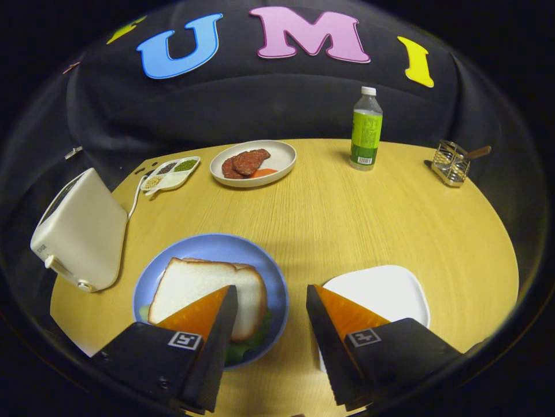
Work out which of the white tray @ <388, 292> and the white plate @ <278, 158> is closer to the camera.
the white tray
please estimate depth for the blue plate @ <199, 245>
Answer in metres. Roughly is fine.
0.25 m
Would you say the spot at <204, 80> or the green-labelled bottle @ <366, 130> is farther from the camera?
the spot at <204, 80>
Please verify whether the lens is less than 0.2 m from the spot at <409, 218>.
no
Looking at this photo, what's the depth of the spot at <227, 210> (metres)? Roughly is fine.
0.34 m
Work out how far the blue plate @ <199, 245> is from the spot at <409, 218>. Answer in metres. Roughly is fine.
0.34 m
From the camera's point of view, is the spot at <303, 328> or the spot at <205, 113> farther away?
the spot at <205, 113>
